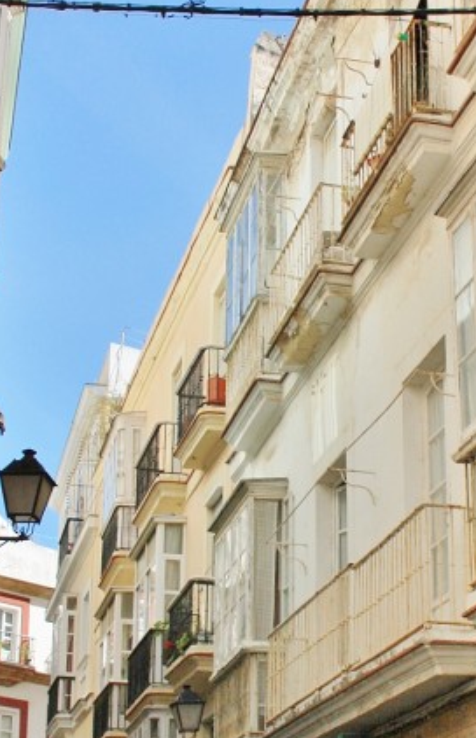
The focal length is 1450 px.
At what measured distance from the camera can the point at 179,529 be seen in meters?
23.2

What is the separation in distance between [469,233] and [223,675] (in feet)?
26.0

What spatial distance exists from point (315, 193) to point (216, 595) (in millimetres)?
5474

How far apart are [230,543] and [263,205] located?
405 cm

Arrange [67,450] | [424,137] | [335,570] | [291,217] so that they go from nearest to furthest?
[424,137] → [335,570] → [291,217] → [67,450]

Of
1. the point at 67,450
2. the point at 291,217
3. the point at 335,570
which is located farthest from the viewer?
the point at 67,450

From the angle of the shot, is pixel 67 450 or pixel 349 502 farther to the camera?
pixel 67 450

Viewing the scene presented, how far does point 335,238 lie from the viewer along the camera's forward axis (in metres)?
13.8

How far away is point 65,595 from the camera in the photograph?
38446 millimetres

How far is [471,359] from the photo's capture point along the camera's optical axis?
9109 millimetres

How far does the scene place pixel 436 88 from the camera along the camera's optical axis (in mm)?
11800

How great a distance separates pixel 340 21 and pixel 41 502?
7125 mm

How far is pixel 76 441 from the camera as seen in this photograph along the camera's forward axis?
40006 mm

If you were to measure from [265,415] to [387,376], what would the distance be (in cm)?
403

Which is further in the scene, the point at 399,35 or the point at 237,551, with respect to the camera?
the point at 237,551

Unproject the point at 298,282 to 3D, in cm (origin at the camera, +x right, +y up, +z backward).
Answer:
(65, 92, -1547)

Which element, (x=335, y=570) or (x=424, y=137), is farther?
(x=335, y=570)

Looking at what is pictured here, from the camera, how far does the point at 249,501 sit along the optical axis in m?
15.8

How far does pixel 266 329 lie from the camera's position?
1634 cm

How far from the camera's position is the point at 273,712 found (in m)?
13.9

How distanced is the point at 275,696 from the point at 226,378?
6535 millimetres

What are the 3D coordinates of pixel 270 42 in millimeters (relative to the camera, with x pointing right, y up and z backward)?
(469, 4578, -20589)

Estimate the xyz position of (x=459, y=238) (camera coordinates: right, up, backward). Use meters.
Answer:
(1.45, 0.85, -9.45)
